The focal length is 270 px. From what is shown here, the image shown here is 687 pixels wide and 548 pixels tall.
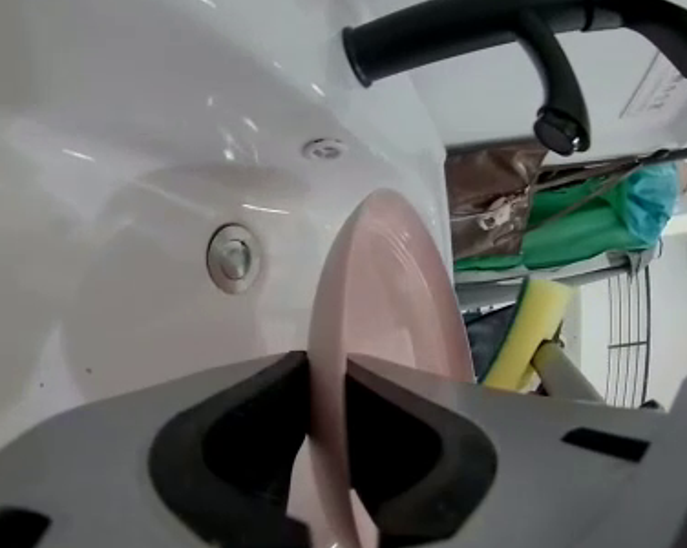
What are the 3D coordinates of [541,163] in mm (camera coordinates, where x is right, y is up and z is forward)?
(416, 208, 483)

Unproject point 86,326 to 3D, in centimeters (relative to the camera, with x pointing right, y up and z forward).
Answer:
(-14.3, -3.7, 12.1)

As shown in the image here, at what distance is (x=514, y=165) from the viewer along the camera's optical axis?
0.478 metres

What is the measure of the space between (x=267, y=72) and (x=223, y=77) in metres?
0.021

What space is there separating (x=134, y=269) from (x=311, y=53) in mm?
170

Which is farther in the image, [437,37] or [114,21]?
[437,37]

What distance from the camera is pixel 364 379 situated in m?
0.093

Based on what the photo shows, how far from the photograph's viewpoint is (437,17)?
117mm

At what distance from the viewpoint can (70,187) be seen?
0.105 m

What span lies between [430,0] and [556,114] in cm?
10.5

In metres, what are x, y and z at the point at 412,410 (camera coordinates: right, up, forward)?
(0.019, -0.038, 0.075)

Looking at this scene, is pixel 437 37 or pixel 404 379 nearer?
pixel 404 379

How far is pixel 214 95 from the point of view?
0.358 ft

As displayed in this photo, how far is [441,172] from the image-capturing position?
0.440 m

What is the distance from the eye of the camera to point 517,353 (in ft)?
0.645

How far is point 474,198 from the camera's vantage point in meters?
0.526

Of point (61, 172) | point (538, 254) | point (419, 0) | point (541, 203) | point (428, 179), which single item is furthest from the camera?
point (538, 254)

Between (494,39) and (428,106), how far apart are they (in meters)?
0.257

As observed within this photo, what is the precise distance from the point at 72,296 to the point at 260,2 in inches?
7.14

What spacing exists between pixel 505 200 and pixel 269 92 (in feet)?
1.815

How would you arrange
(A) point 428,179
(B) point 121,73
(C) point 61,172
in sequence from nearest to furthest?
(B) point 121,73, (C) point 61,172, (A) point 428,179

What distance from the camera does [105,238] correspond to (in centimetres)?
12.9

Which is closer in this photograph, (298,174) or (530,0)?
(530,0)
